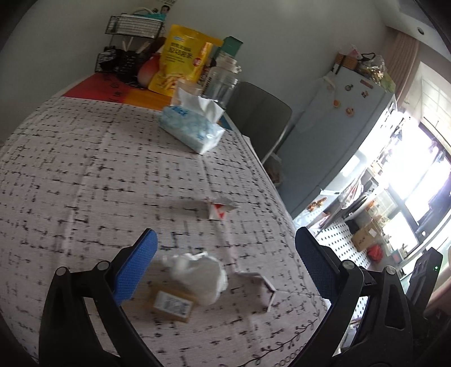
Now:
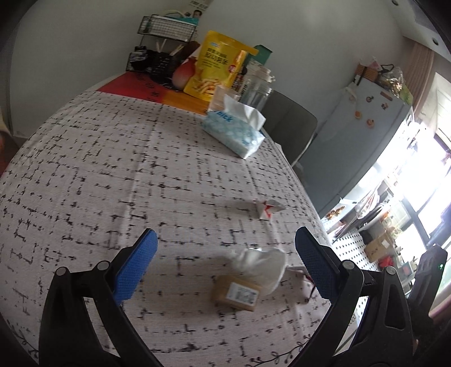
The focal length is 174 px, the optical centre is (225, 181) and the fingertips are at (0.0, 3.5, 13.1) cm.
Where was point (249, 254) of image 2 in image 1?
[178, 262]
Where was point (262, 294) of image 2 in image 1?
[202, 304]
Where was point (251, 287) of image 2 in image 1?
[183, 297]
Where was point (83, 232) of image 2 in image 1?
[36, 237]
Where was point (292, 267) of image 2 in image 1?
[245, 272]
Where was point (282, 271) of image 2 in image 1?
[220, 281]
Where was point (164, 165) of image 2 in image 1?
[111, 167]
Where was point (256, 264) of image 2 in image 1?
[188, 273]
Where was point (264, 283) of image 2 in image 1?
[200, 292]
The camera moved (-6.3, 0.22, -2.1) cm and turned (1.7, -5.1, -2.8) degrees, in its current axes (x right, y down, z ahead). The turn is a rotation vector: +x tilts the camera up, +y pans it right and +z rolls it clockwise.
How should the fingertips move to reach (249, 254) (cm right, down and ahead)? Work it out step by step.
Match in image 1: (178, 262)
Lens distortion: too large to triangulate
Depth ≈ 18.0 cm
Right of the camera ≈ 2.7 cm
Down from the camera ≈ 8.2 cm
From the fingertips = (right, down, depth) - fingertips = (2.7, 8.2, 18.0) - (0.0, 3.5, 13.1) = (2.7, 4.7, 4.9) cm
Between the fingers? no
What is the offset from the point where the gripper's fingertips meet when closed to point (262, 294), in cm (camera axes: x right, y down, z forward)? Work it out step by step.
Match in image 1: (202, 304)
Lens distortion: too large to triangulate
Depth ≈ 18.0 cm
Right of the camera ≈ 4.7 cm
Down from the camera ≈ 14.1 cm
From the fingertips = (right, down, depth) - fingertips = (4.7, 14.1, 18.0) - (0.0, 3.5, 13.1) = (4.7, 10.6, 4.9) cm
Between the fingers? no
